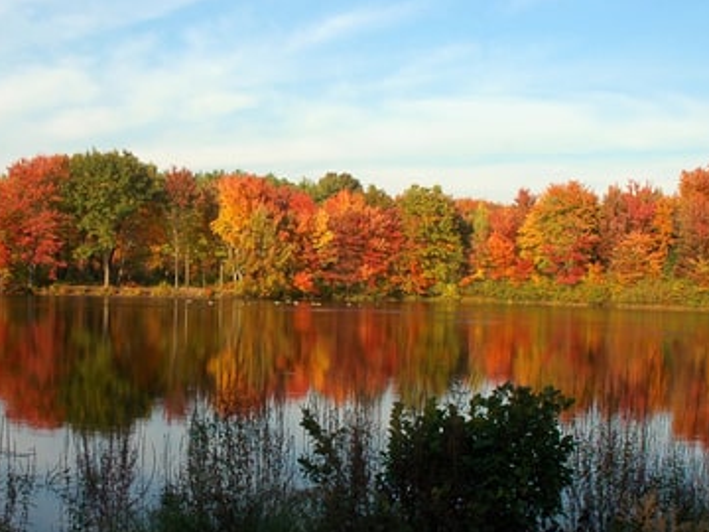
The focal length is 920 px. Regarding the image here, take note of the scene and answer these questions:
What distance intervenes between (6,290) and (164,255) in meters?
12.7

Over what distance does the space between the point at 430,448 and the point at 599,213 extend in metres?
67.5

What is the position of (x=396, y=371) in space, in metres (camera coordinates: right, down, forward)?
(1.25, 3.11, 27.53)

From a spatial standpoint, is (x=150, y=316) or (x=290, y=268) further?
(x=290, y=268)

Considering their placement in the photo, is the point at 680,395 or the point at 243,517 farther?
the point at 680,395

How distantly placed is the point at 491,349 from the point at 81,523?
2700 centimetres

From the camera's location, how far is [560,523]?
1207 cm

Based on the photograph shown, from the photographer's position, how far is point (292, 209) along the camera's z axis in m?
75.2

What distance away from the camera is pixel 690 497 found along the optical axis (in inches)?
463

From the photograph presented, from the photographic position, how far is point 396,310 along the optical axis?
62.0 meters

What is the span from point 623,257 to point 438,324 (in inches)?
1093

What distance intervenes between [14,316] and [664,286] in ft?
152

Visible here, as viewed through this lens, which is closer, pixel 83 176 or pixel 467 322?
pixel 467 322

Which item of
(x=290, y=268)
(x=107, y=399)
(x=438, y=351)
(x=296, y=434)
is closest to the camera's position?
(x=296, y=434)

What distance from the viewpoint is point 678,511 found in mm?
10744

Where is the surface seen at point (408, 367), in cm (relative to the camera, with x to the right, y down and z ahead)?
(167, 312, 2871)

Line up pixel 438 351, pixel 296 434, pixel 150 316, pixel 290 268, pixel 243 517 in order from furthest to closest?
pixel 290 268
pixel 150 316
pixel 438 351
pixel 296 434
pixel 243 517

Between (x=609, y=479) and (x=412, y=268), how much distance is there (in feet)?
216

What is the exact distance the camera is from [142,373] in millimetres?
27751

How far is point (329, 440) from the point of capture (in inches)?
398

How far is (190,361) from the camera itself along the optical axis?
30.5 m

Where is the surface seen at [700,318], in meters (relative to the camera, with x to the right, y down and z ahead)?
(21.35, 3.21, 57.15)

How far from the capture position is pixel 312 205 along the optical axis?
78.1 metres
